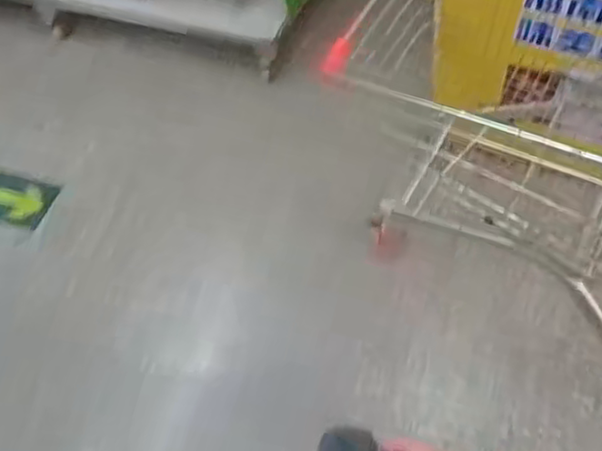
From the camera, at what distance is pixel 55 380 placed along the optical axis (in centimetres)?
176.6

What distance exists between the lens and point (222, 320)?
173.9 centimetres

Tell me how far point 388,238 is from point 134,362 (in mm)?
699

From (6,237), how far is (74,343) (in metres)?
0.34

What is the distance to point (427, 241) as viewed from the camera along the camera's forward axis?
1546mm

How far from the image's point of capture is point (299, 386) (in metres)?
1.63

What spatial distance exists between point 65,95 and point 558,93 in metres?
1.51

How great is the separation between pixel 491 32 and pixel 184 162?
3.038 feet

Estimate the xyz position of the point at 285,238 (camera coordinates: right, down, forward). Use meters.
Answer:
(-0.029, 0.023, 1.687)

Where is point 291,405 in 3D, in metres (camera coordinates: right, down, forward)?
(-0.008, 0.399, 1.630)

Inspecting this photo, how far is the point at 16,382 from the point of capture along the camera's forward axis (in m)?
1.77

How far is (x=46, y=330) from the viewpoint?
1.79 meters

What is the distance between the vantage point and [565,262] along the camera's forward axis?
124.0 centimetres

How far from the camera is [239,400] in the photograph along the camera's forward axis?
1686 mm

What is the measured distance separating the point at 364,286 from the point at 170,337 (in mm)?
510

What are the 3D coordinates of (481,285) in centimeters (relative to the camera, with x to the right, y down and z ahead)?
(41.7, 13.2, 150.0)

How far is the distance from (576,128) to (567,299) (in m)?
0.42

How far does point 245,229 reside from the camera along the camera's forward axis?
1745 mm
